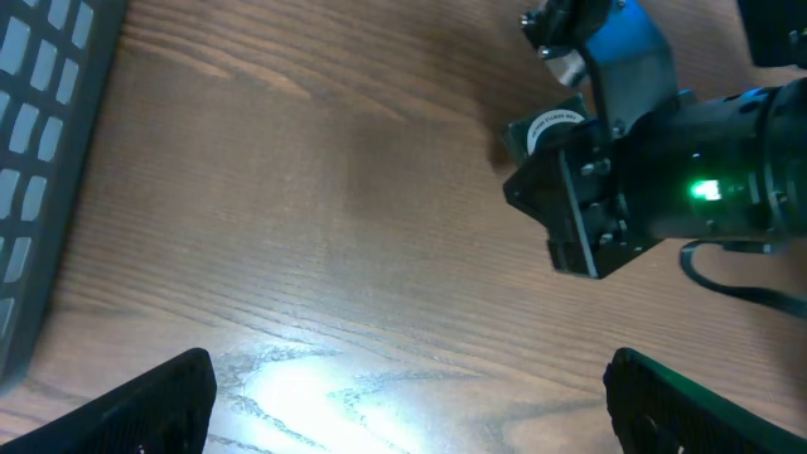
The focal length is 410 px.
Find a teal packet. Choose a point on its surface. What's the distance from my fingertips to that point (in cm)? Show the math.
Where the fingertips would meet: pixel (403, 372), depth ≈ 9.5 cm
Teal packet: pixel (531, 131), depth ≈ 30.1 cm
Forward = object depth - fingertip depth = 30.1 - 9.5 = 20.6 cm
Right of the fingertips ≈ 9.2 cm
Down from the fingertips ≈ -10.4 cm
Straight-line distance = sqrt(forward^2 + right^2 + down^2) = sqrt(20.6^2 + 9.2^2 + (-10.4)^2) = 24.8 cm
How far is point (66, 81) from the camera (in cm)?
24.3
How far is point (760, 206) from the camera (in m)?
0.135
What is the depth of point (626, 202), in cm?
17.7
